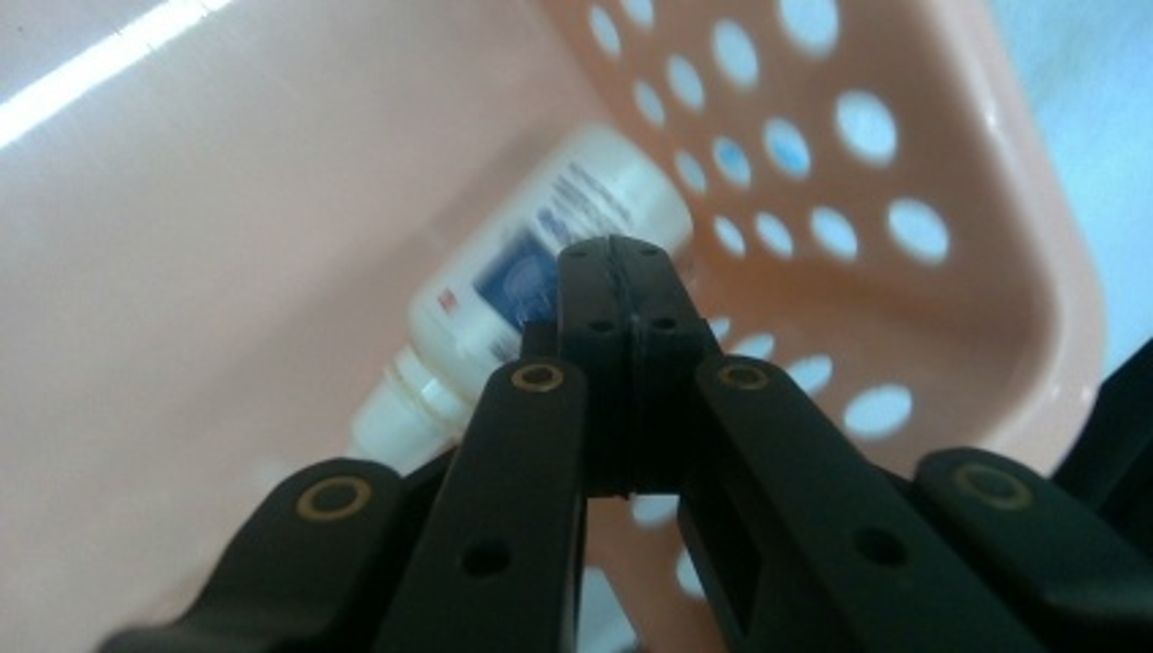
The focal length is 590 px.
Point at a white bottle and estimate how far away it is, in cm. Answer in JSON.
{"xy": [599, 191], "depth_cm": 10.5}
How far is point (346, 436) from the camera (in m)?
0.130
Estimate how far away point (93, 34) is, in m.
0.107
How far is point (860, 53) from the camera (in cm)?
6.5
